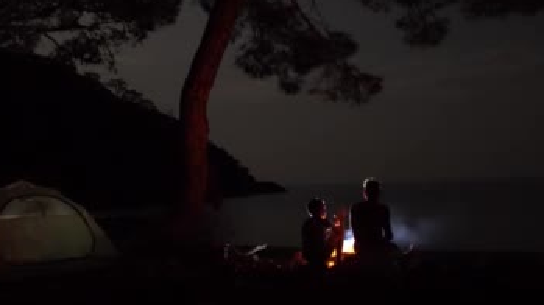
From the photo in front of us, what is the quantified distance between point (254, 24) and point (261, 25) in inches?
4.1

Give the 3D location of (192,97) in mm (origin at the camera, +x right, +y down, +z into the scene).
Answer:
(-987, -693, 9407)

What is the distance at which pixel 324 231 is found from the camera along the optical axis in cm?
703

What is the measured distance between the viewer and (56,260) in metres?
8.59

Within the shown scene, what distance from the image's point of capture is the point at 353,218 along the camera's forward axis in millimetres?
6871

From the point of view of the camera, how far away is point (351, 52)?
11771 millimetres

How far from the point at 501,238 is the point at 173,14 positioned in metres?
37.4

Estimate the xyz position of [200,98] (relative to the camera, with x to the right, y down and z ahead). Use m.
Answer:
(-0.89, -0.68, 9.45)

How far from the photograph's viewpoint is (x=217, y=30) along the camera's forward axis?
9389mm

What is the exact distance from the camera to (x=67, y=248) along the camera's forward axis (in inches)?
351

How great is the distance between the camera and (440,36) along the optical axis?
1171 cm

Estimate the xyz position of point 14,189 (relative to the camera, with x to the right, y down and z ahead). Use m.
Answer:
(-2.92, 0.41, 8.78)

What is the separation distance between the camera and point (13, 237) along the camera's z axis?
8.78m

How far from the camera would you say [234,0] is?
30.8ft
